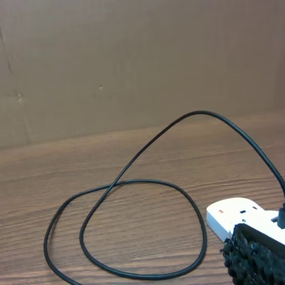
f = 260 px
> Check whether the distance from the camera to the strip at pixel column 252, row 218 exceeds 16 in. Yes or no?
no
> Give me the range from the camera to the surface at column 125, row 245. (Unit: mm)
about 318 mm
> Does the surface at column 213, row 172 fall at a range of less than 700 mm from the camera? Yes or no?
yes
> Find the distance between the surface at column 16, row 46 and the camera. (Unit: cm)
about 52 cm
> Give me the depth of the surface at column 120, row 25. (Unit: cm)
about 54 cm
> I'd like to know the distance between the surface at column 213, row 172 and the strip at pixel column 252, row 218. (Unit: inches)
about 6 in
